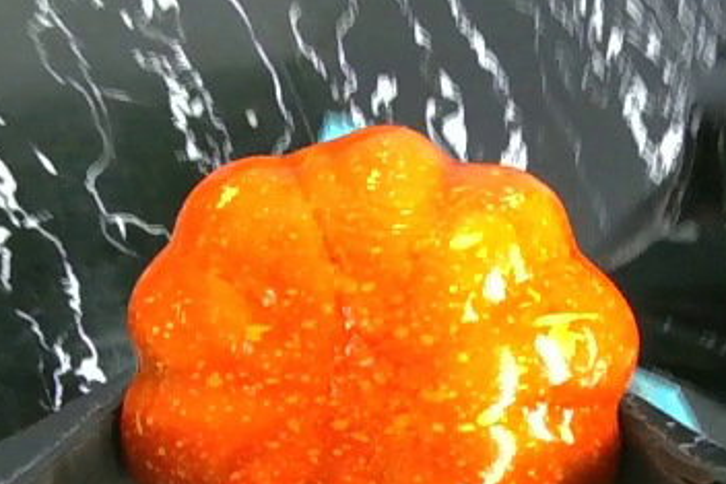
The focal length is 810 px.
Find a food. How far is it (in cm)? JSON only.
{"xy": [386, 347], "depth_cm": 10.1}
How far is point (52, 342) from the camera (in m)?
0.34
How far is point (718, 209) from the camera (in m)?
0.19
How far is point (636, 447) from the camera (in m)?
0.11
